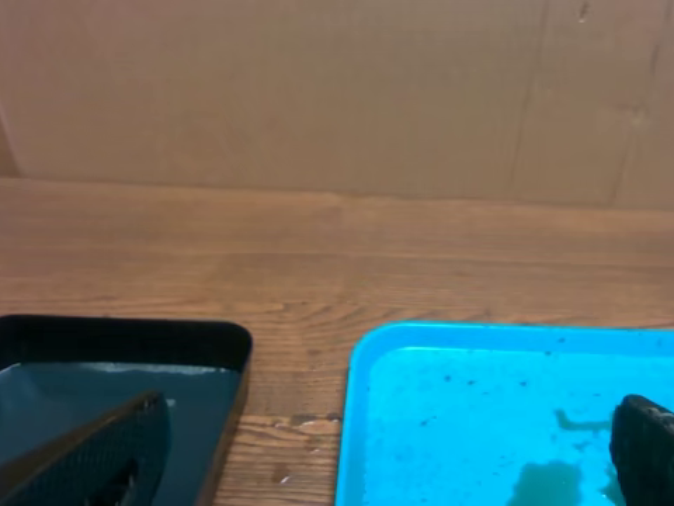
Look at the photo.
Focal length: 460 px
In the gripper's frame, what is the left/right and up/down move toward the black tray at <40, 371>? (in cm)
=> It's 23.6 cm to the left and 13.2 cm down in the gripper's frame.
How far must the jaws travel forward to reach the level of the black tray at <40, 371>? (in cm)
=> Something like 16.7 cm.
